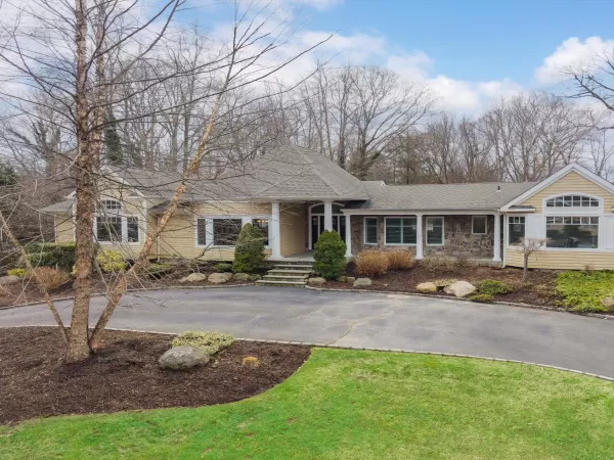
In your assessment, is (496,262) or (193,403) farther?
(496,262)

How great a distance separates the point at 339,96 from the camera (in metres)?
37.1

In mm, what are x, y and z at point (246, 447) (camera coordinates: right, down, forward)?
(-664, 2394, 4819)

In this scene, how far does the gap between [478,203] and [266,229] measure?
29.3 ft

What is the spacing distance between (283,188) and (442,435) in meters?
13.9

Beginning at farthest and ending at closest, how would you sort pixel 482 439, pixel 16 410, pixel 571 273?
1. pixel 571 273
2. pixel 16 410
3. pixel 482 439

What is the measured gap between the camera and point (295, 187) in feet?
59.5

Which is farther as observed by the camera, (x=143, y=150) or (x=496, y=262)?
(x=496, y=262)

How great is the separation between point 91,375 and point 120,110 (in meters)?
4.10

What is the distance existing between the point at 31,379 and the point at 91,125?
387 cm

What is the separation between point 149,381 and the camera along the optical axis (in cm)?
663

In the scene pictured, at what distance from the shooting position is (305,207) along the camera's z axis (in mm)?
20806

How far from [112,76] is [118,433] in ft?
15.4

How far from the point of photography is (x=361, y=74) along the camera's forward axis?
1485 inches

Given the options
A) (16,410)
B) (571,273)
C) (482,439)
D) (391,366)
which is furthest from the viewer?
(571,273)

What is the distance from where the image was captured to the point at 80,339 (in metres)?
7.14

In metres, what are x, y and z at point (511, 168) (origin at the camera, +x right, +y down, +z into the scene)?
(18.64, -5.66, 38.48)

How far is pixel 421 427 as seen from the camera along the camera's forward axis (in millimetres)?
5130

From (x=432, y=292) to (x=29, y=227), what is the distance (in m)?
11.0

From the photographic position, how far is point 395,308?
1211 cm

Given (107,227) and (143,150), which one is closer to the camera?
(107,227)

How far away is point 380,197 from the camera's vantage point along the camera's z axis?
790 inches

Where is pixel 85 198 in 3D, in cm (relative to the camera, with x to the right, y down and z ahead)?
(-319, -45, 647)
